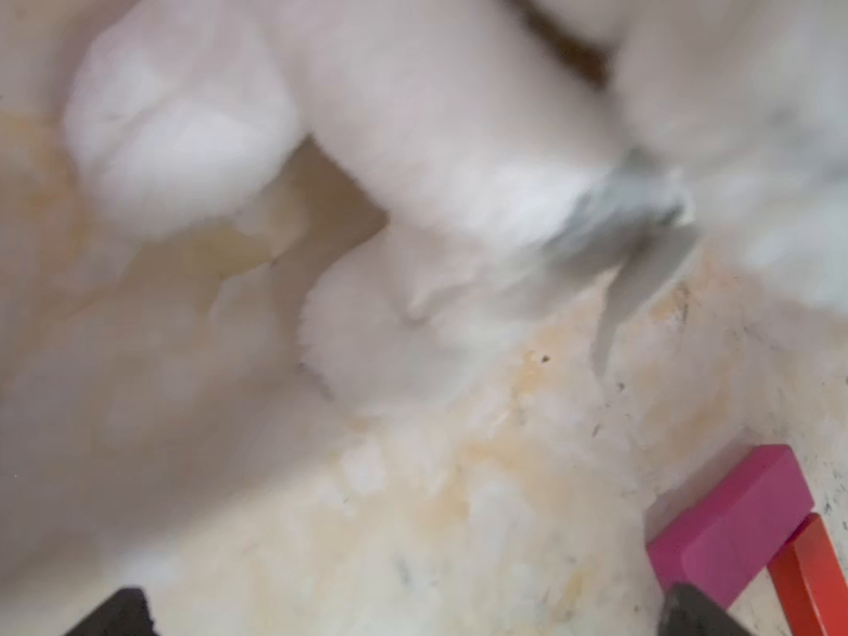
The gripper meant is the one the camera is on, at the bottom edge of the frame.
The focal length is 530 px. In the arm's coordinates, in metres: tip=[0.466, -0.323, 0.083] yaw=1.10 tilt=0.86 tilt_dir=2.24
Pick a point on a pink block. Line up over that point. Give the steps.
Pink block: pixel (727, 537)
Going straight down, the gripper lands at: (301, 567)
Offset right in the image ≈ 0.165 m
Offset up in the image ≈ 0.002 m
Image right, in the arm's axes = (cos(yaw), sin(yaw)) = (cos(1.10), sin(1.10)) = (0.454, 0.891)
Image up, in the arm's axes = (-sin(yaw), cos(yaw)) = (-0.891, 0.454)
Move = offset right × image right + offset up × image up = 0.165 × (0.454, 0.891) + 0.002 × (-0.891, 0.454) = (0.073, 0.148) m
New position = tip + move = (0.466, -0.323) + (0.073, 0.148) = (0.539, -0.175) m
Length of the move = √(0.073² + 0.148²) = 0.165 m
Lined up already (within 0.02 m)? 0.165 ≥ 0.02, so no
